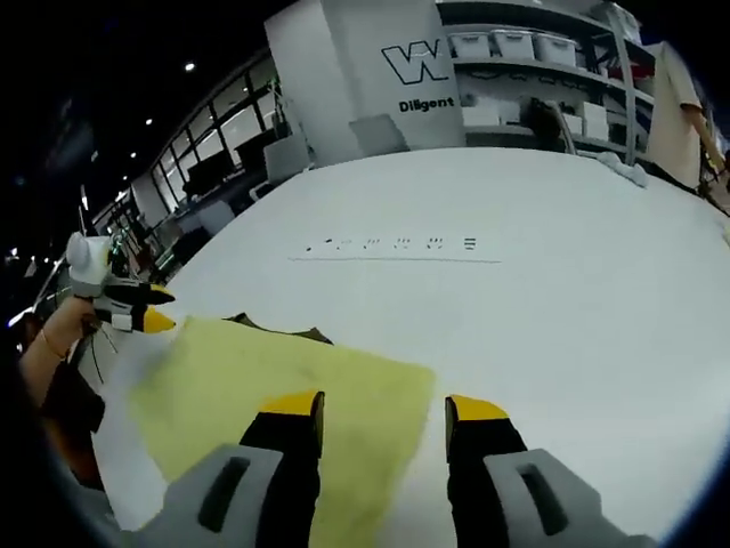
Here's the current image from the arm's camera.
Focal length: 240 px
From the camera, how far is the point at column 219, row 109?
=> About 2460 mm
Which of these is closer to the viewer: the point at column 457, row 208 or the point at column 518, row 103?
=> The point at column 457, row 208
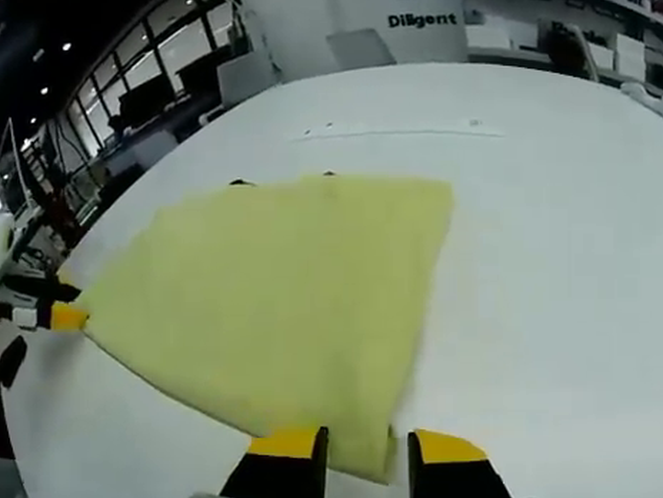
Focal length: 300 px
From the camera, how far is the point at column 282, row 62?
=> About 2127 mm
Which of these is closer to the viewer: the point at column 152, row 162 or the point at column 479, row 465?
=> The point at column 479, row 465
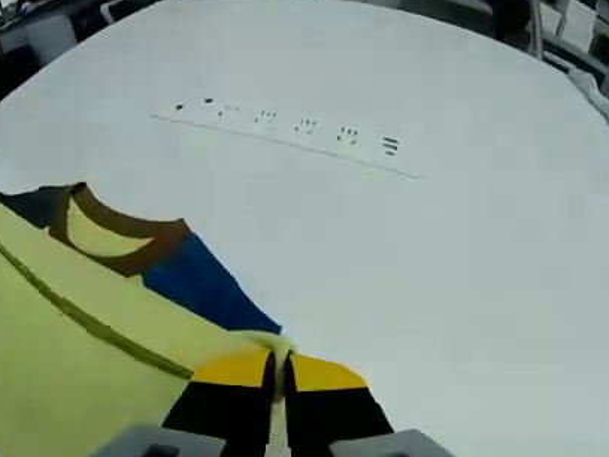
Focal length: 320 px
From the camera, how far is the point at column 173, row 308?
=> About 157 mm
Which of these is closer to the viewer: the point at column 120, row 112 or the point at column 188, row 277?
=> The point at column 188, row 277
